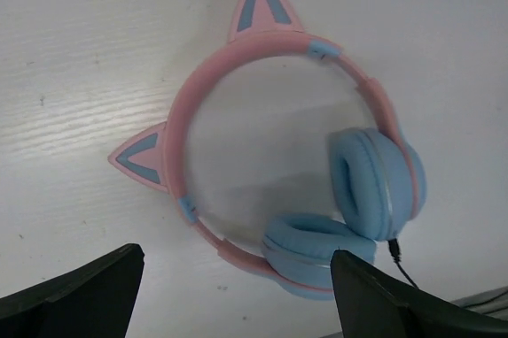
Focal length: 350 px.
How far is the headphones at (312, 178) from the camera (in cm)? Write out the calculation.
Real span ≈ 18.5 cm
Edge pixels: (191, 75), (385, 240)
Span in pixels = √((385 - 191)² + (240 - 75)²) = 255 px
Depth = focal length × real span / span in pixels = 350 × 18.5 / 255 = 25.4 cm
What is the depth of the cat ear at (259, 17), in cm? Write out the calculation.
Real span ≈ 4.9 cm
Edge pixels: (232, 21), (294, 12)
Span in pixels = √((294 - 232)² + (21 - 12)²) = 63 px
Depth = focal length × real span / span in pixels = 350 × 4.9 / 63 = 27.2 cm
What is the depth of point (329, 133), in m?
0.298
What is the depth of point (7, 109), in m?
0.252
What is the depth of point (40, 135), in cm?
26.0
